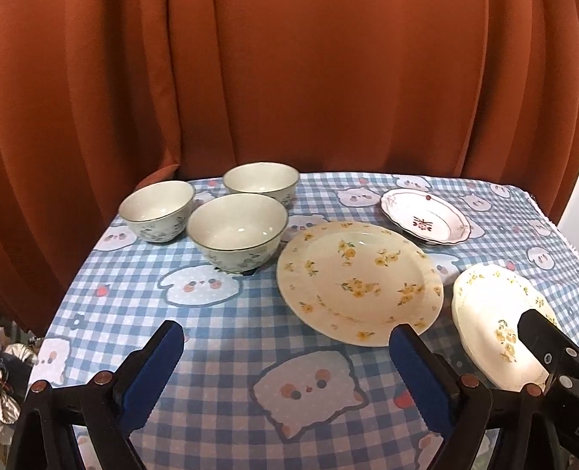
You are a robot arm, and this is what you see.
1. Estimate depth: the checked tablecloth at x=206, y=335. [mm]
261 mm
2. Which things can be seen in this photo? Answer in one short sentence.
There are three bowls, three plates, a patterned tablecloth, a reddish-brown curtain and parts of a black gripper.
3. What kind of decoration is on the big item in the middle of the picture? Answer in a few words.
yellow floral pattern
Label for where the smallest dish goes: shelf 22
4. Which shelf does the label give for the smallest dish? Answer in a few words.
shelf 22
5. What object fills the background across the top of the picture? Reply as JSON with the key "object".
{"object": "curtain"}
